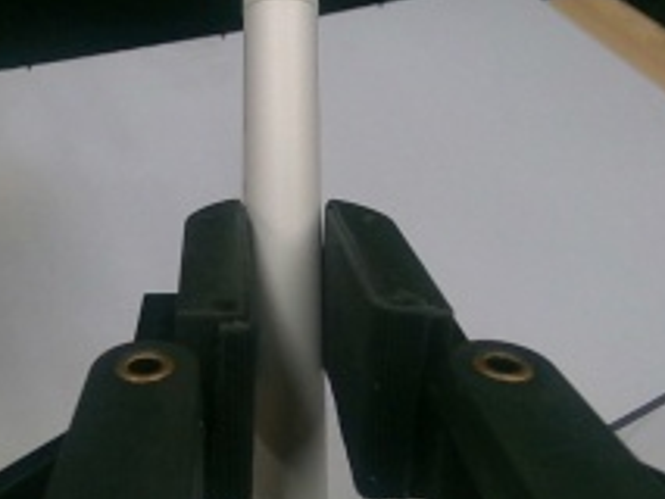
1. Estimate the camera's range to the spot at (547, 123). (Unit: millimeters)
441
2. Estimate the distance between the camera and the pen seen at (285, 135). (Unit: millimeters)
90
3. Which is more close to camera, the spot at (476, 173) or the spot at (519, 291)?
spot at (519, 291)
4. I wonder if the spot at (501, 397) is further away from the camera than the spot at (1, 279). Write 1 for yes and 0 for no.
0
